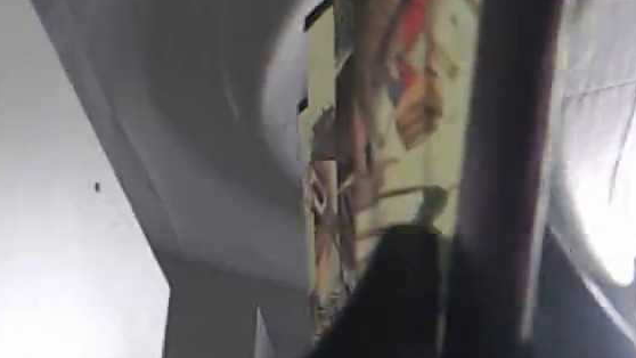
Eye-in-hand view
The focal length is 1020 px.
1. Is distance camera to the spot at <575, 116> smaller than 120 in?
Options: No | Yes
Yes
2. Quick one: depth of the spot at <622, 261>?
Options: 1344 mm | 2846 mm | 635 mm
2846 mm
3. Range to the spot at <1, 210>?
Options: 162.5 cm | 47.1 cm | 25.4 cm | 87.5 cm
47.1 cm
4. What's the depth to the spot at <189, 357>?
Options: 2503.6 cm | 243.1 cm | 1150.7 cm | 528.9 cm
243.1 cm
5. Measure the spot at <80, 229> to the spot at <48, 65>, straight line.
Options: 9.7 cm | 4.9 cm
9.7 cm
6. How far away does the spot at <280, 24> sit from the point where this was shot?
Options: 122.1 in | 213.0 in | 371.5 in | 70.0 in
70.0 in
